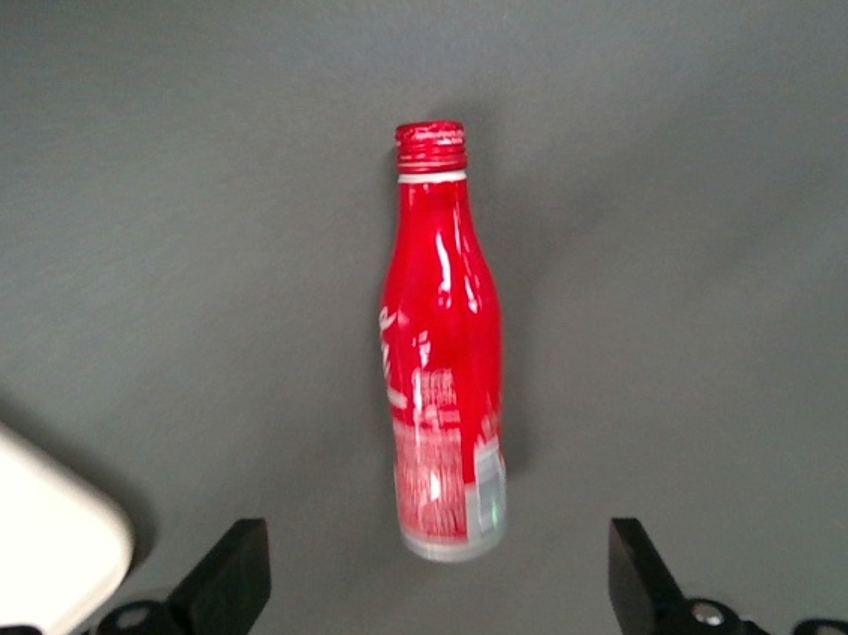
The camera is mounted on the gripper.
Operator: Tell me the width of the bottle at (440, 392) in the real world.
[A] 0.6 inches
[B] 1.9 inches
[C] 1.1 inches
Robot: [B]
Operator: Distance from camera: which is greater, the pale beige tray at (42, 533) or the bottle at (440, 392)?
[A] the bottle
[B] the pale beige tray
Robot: [B]
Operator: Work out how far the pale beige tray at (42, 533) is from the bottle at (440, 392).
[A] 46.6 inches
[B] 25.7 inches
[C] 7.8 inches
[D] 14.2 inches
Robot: [C]
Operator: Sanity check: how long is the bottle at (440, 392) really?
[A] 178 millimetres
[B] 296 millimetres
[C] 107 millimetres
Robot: [A]
